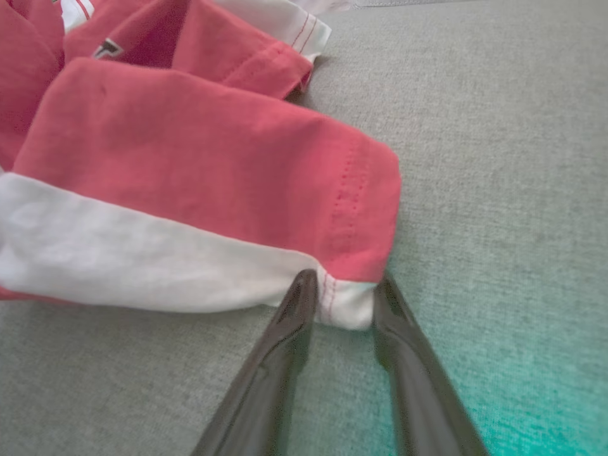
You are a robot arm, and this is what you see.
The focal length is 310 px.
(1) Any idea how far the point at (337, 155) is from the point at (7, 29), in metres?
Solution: 0.143 metres
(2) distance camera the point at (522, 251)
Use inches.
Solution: 3.6 inches
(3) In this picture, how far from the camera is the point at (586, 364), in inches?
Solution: 2.7 inches
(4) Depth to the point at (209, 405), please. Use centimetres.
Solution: 9.3 centimetres
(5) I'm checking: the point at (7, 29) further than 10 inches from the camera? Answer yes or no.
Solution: no
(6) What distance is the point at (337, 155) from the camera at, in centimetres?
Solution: 9.3 centimetres
